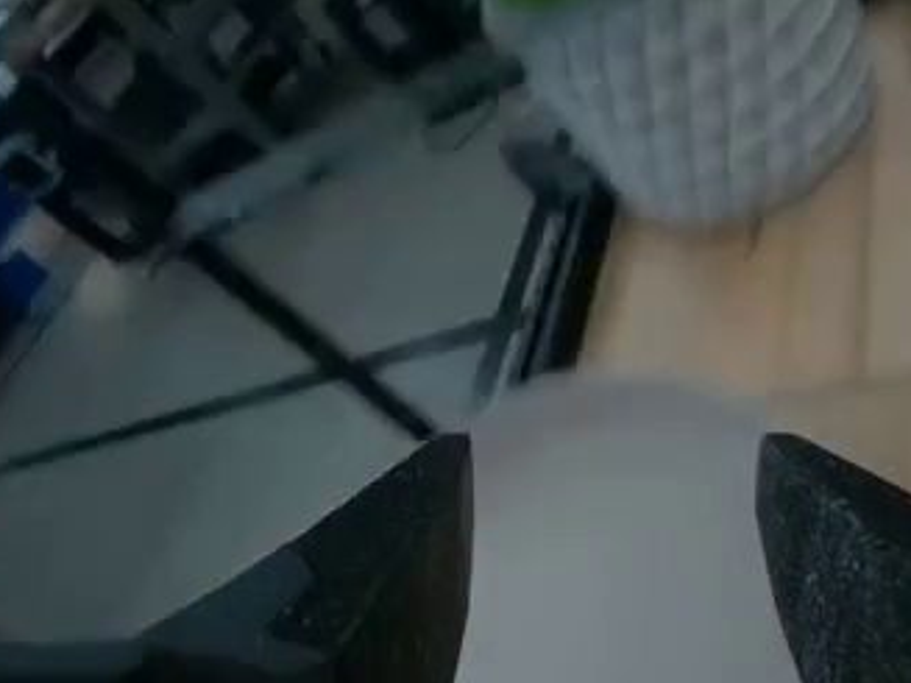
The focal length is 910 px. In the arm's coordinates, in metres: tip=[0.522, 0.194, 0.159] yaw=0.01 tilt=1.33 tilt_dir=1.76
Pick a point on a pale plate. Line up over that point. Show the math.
Pale plate: at (611, 625)
Spot straight below the gripper: below the image
Error right in the image ~ -0.070 m
Error up in the image ~ 0.067 m
Image right, in the arm's axes = (cos(yaw), sin(yaw)) = (cos(0.01), sin(0.01)) = (1.000, 0.010)
Image up, in the arm's axes = (-sin(yaw), cos(yaw)) = (-0.010, 1.000)
Move = error right * image right + error up * image up = -0.070 * (1.000, 0.010) + 0.067 * (-0.010, 1.000) = (-0.071, 0.066) m
New position = tip + move = (0.522, 0.194) + (-0.071, 0.066) = (0.451, 0.260) m
Length of the move = sqrt((-0.071)**2 + 0.066**2) = 0.097 m
Lined up before the move (within 0.02 m)? 0.097 >= 0.02, so no
